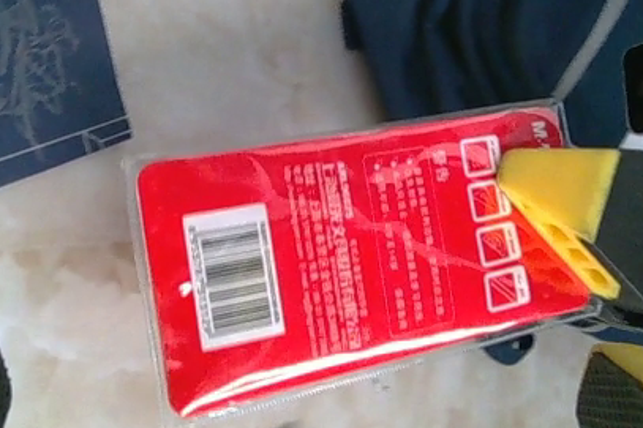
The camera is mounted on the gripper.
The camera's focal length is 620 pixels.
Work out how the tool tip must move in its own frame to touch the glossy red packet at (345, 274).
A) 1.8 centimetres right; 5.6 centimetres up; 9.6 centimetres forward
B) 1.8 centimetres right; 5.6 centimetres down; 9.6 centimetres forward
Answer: B
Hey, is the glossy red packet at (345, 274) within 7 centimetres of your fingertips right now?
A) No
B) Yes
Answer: A
